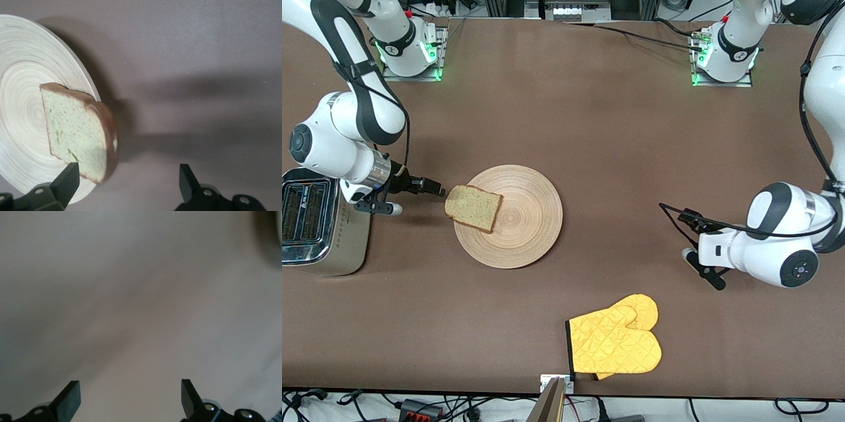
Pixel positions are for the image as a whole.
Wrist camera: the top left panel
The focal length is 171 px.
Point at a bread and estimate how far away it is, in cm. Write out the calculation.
Position in the image: (79, 136)
Opposite edges: (75, 90), (90, 180)
Span in the image = √((90 - 75)² + (180 - 90)²) = 91 px
True span ≈ 11.5 cm
Depth = focal length · true span / span in the image = 171 · 11.5 / 91 = 21.6 cm
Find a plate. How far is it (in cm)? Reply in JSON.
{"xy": [26, 88], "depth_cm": 28.6}
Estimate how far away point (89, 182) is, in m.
0.26
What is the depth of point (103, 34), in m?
0.23
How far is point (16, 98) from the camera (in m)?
0.30
